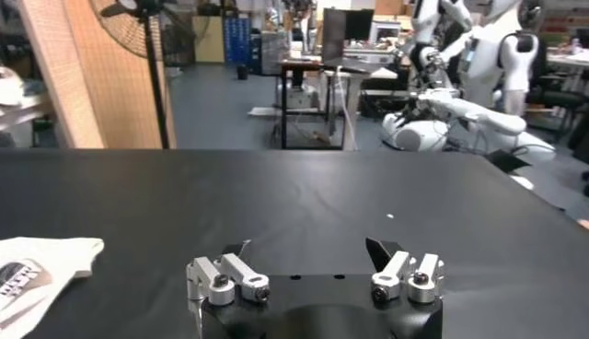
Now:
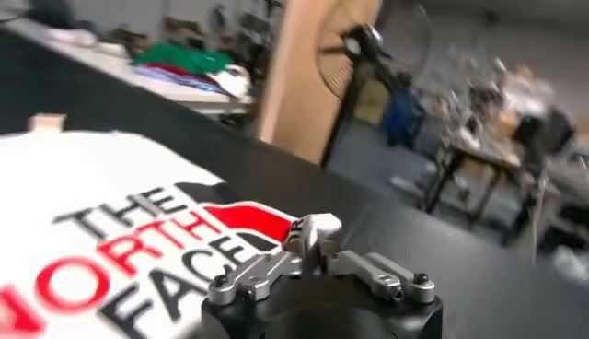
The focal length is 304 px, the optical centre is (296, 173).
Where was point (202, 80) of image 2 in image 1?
out of view
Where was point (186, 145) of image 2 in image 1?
out of view
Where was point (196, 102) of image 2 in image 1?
out of view
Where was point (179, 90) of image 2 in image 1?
out of view
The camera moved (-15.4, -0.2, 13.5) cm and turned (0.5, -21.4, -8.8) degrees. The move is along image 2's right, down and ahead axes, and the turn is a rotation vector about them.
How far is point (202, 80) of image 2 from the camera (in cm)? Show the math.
In image 1: out of view, so can't triangulate
Depth ≈ 90.9 cm
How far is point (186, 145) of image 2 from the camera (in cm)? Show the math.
In image 1: out of view, so can't triangulate
Depth ≈ 46.0 cm
